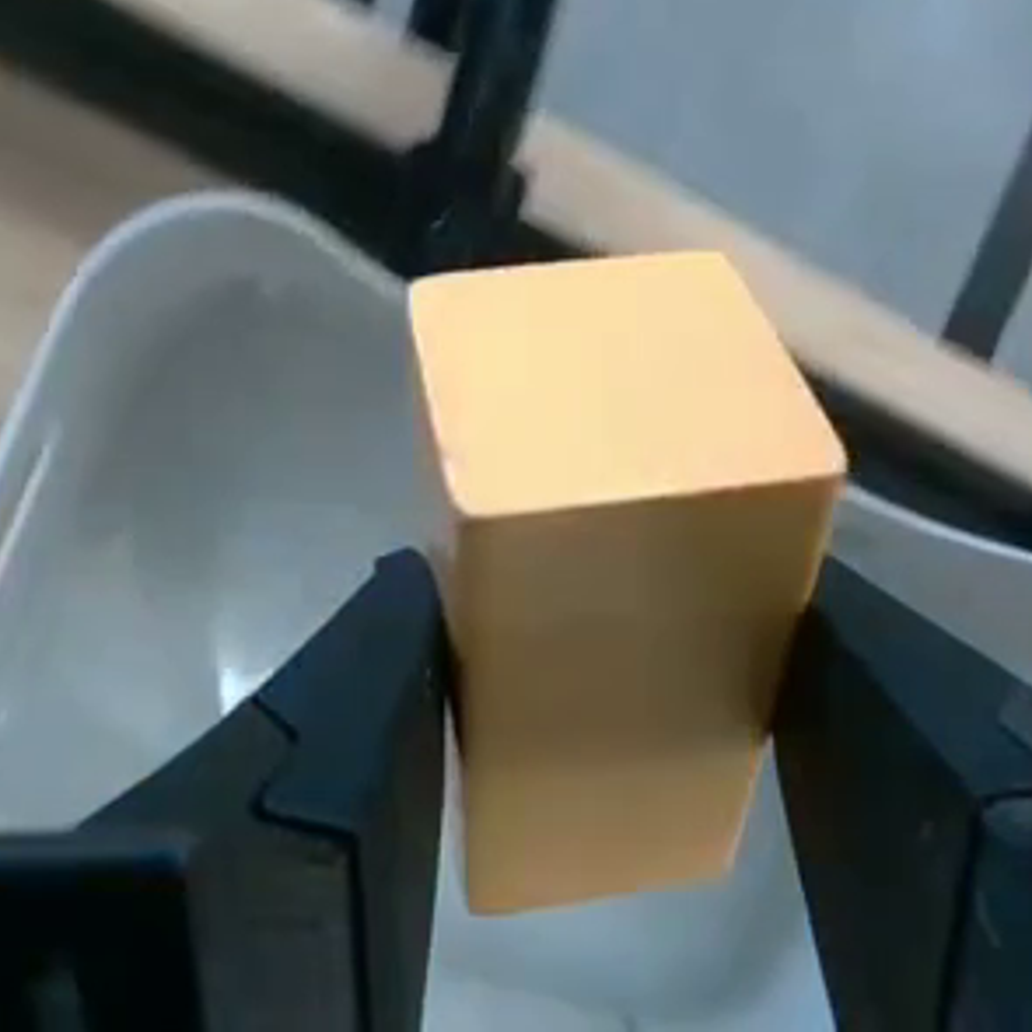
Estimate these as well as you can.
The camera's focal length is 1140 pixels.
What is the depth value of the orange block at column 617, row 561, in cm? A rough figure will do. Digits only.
8

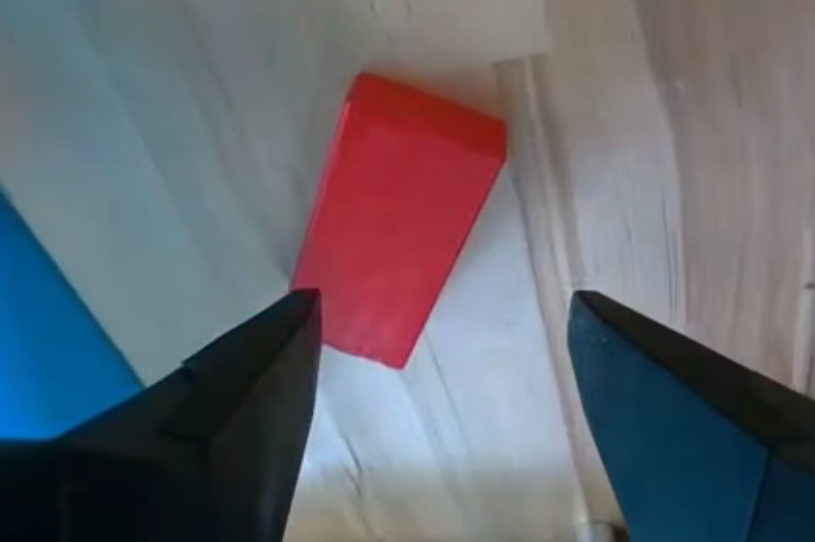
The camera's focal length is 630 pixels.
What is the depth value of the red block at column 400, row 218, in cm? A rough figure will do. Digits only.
12

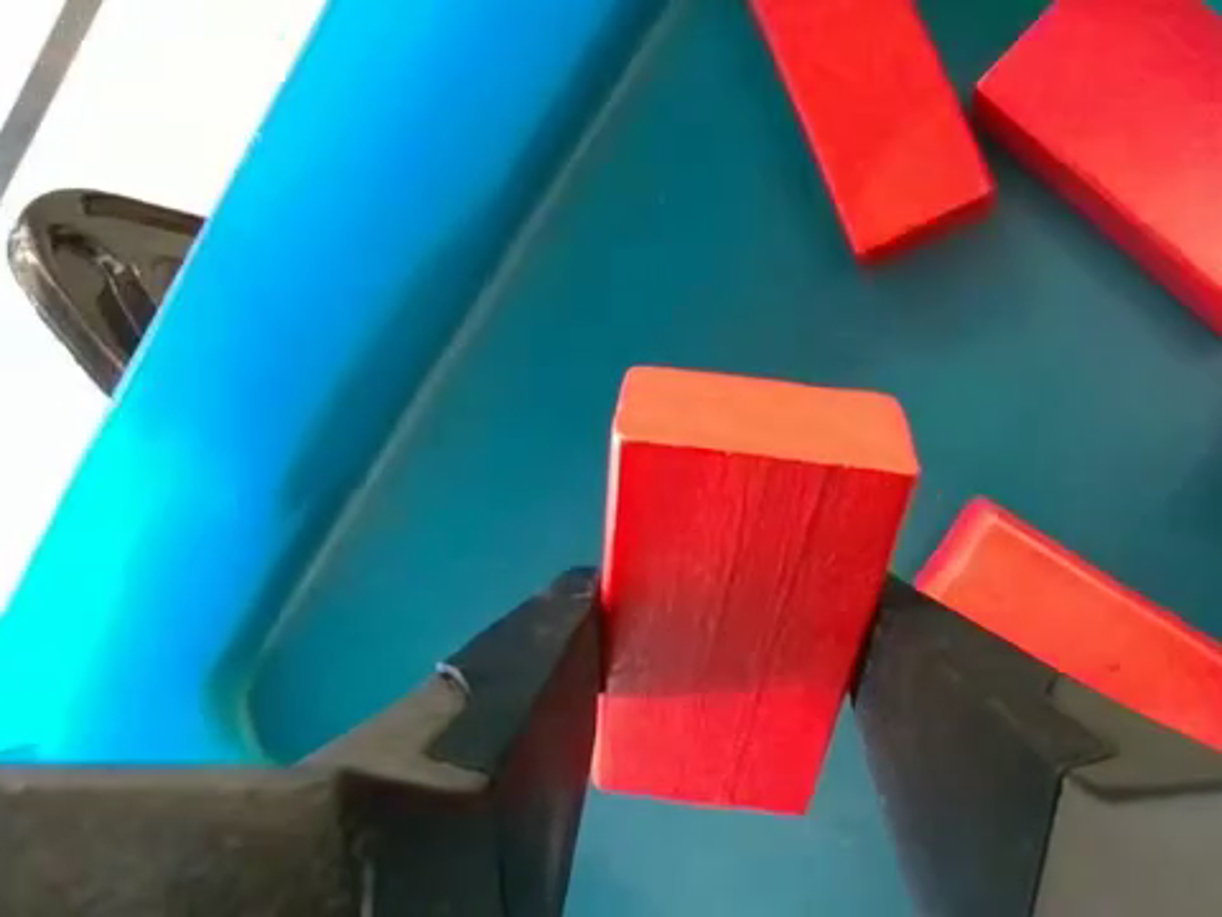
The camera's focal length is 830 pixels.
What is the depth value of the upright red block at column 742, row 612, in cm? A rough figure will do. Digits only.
9

